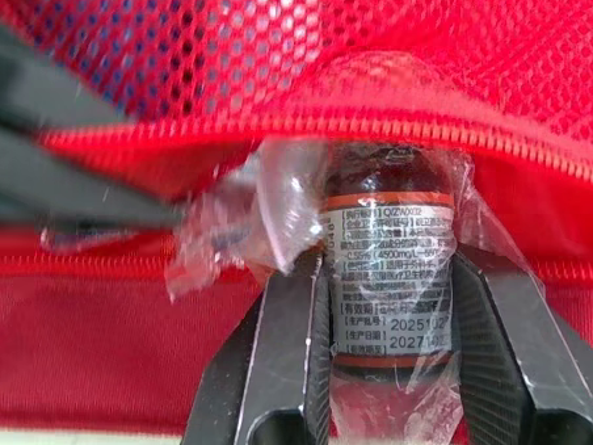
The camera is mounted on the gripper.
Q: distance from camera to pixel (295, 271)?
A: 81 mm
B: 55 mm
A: A
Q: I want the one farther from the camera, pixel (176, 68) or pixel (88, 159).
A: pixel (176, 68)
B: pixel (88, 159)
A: A
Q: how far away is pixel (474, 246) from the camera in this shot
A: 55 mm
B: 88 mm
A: B
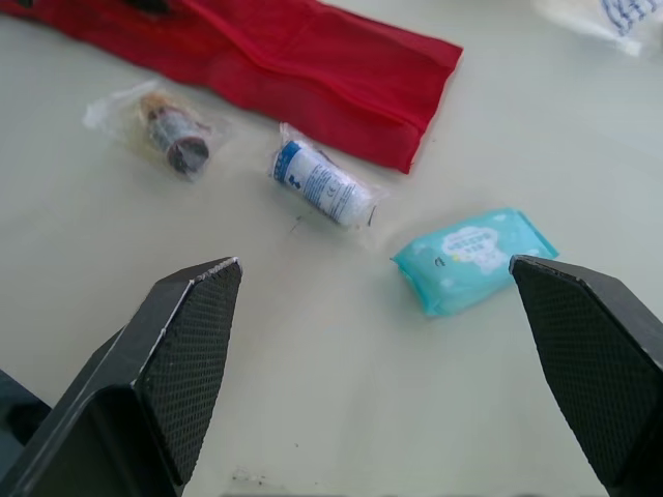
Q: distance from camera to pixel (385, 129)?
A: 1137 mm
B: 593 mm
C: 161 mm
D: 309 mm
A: D
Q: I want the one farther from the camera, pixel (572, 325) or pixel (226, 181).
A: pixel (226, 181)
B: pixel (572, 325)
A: A
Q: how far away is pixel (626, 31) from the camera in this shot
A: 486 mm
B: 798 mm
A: A
